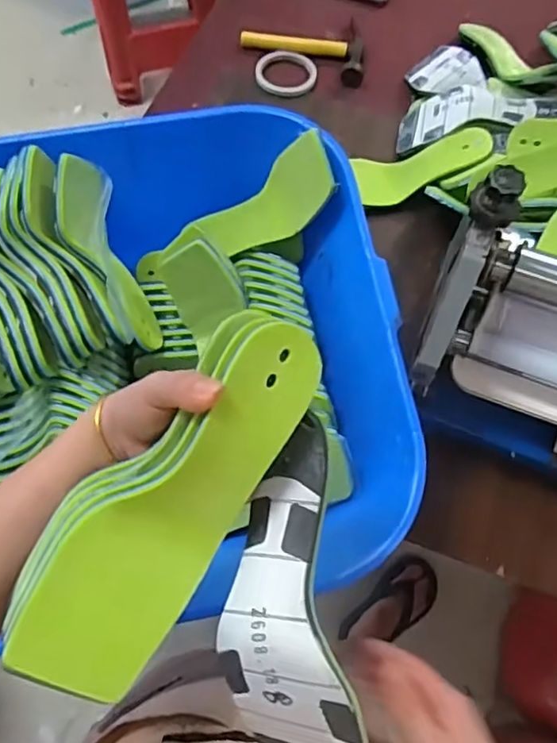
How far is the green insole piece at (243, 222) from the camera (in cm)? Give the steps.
Endpoints: (140, 280), (321, 139)
Real size: about 25.4 cm
Size in the image = sqrt((321 - 140)^2 + (280 - 139)^2) = 229 px
Focal length: about 570 px
Depth = focal length * real size / size in the image = 570 * 25.4 / 229 = 63.2 cm
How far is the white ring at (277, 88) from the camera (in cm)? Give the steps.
Endpoints: (254, 74), (317, 74)
Real size: about 9.9 cm
Size in the image = 317 - 254 = 63 px
Depth = focal length * real size / size in the image = 570 * 9.9 / 63 = 89.6 cm
